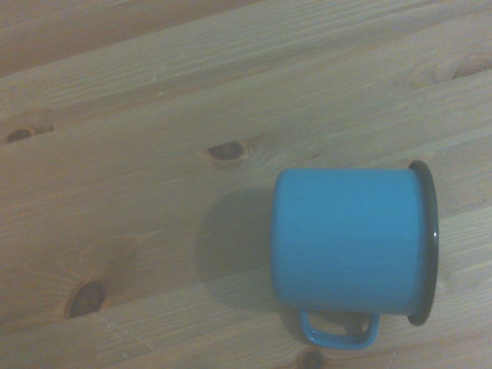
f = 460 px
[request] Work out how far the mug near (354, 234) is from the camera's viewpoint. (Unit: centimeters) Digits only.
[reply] 22.7
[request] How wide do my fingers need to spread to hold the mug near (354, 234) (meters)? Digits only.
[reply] 0.078
